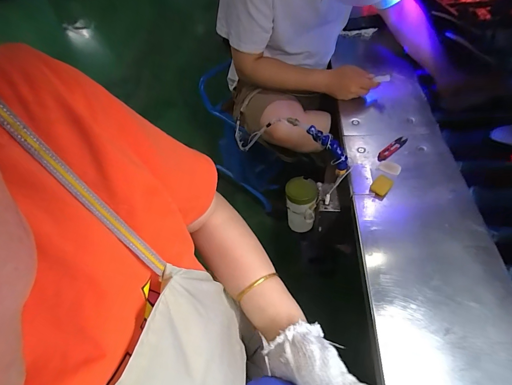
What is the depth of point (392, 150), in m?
0.72
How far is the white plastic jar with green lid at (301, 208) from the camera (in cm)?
76.3
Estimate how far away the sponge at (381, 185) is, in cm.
65.2
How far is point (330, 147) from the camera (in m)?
0.65
